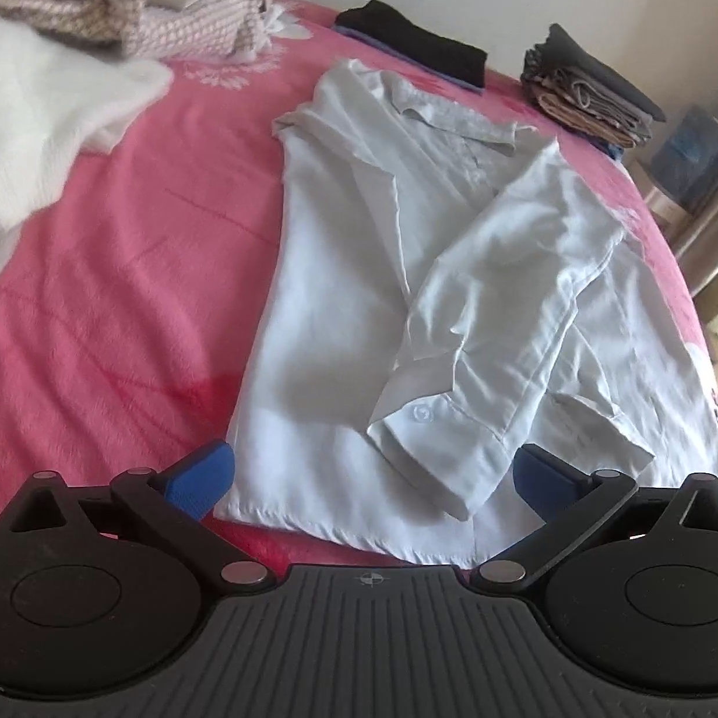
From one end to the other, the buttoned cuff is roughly 9.0 centimeters.
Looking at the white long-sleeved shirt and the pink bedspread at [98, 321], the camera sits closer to the pink bedspread.
